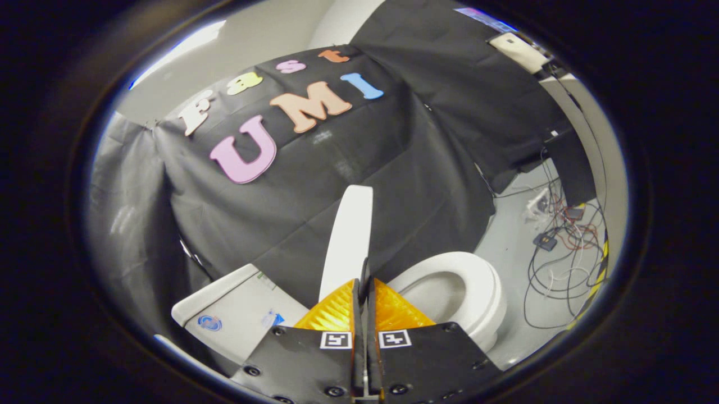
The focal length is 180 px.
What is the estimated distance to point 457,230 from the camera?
35.85 inches

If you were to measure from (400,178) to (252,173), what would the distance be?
0.66 meters

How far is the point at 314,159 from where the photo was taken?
73.5cm

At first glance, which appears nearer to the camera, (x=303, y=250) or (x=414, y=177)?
(x=303, y=250)

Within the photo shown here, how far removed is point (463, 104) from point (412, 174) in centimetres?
59.6

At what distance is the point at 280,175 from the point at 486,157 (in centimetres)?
110.9

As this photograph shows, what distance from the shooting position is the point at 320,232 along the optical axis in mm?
723

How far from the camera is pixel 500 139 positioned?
2.501 feet

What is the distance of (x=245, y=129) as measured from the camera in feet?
2.10

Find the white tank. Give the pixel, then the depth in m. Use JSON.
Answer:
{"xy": [236, 314], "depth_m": 0.264}

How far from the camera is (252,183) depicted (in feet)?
2.15

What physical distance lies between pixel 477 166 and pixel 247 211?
1227mm

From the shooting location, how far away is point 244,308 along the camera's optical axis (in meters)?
0.30

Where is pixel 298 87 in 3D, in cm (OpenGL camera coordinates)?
(-33.4, 72.8, -71.3)

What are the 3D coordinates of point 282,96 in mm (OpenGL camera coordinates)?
(-397, 644, -686)

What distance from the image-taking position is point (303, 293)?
2.157 feet

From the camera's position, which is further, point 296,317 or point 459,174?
point 459,174

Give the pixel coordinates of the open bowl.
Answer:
(435, 294)

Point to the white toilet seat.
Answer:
[477, 280]

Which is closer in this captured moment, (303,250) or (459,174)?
(303,250)

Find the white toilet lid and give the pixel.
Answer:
(347, 241)
